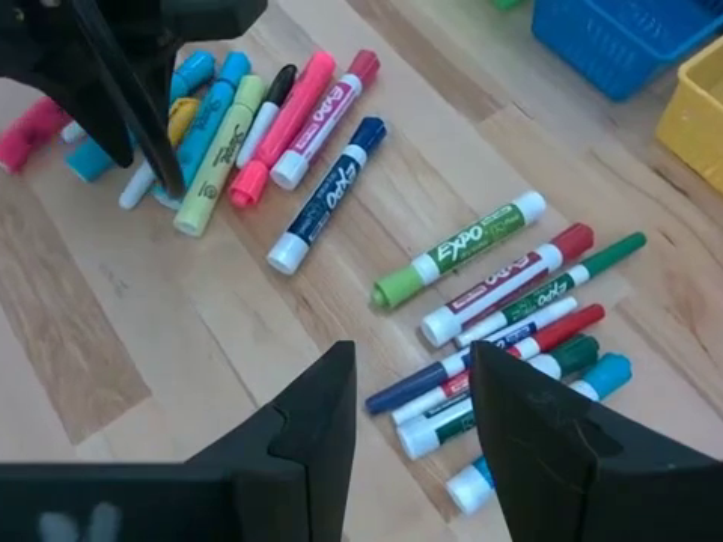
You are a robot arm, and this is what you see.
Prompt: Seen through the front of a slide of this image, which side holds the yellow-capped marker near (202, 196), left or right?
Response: left

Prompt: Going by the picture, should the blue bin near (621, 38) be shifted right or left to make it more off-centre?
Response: right

